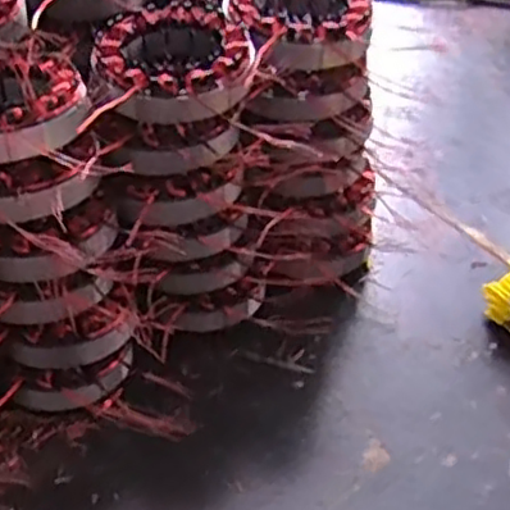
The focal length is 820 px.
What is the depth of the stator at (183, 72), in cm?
45.8
